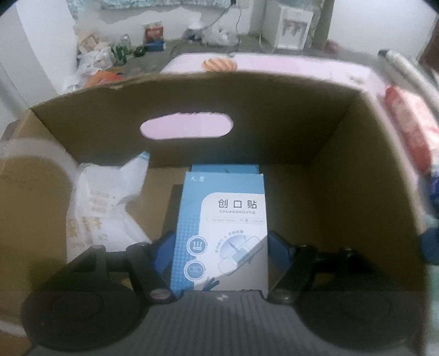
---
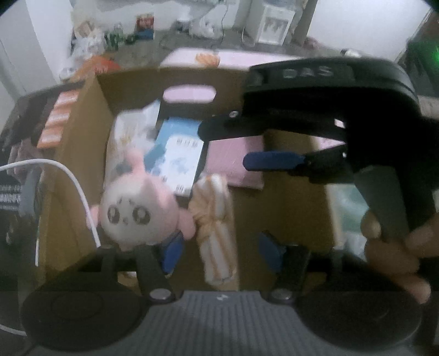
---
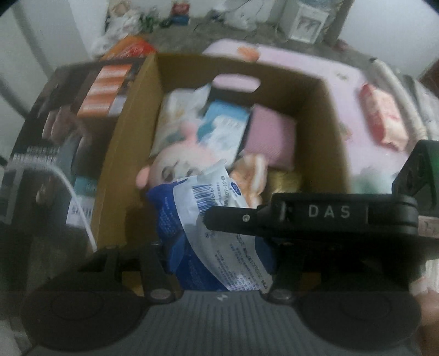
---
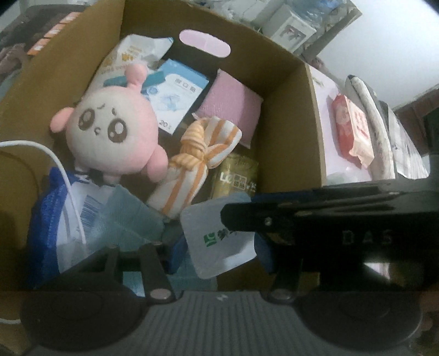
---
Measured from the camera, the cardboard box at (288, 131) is 24.0 centimeters away.
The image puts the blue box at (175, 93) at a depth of 23.7 centimeters.
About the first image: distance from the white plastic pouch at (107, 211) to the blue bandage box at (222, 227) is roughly 9.3 centimeters
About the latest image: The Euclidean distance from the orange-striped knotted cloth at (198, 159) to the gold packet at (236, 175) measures 5.4 centimeters.
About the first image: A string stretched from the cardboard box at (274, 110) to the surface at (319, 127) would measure 4.6 centimeters.
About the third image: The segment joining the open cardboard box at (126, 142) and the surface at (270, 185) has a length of 20.8 centimeters.
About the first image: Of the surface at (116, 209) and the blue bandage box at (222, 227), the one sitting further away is the surface at (116, 209).
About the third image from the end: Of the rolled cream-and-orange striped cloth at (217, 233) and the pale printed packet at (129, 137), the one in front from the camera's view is the rolled cream-and-orange striped cloth.
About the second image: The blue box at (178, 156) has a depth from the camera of 27.7 centimeters.
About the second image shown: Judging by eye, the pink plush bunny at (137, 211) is 19.6 centimeters from the camera.
